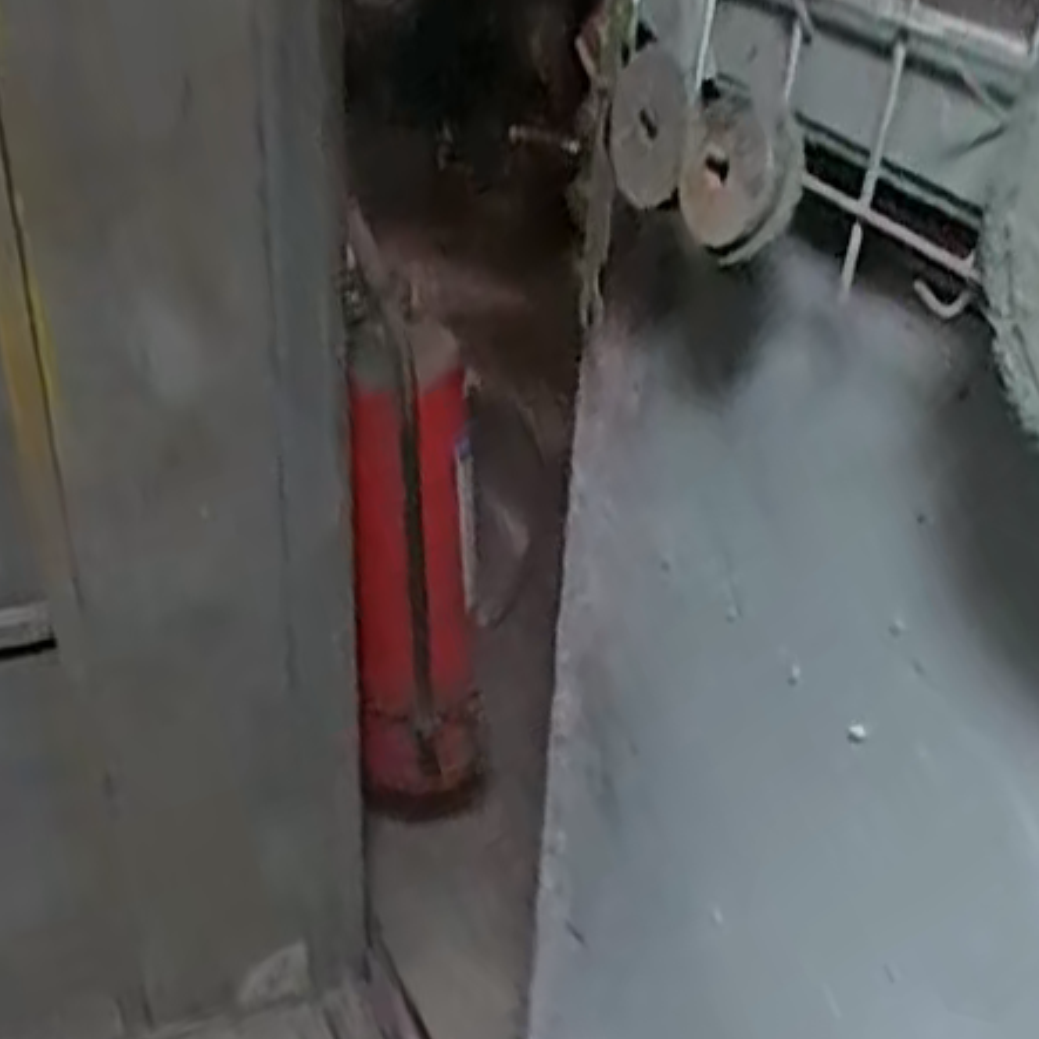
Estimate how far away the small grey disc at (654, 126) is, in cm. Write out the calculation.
Edges: (654, 43), (642, 210)
True span ≈ 6.5 cm
Span in the image = √((654 − 642)² + (210 − 43)²) = 167 px
Focal length ≈ 1370 px
Depth = focal length × true span / span in the image = 1370 × 6.5 / 167 = 53.3 cm
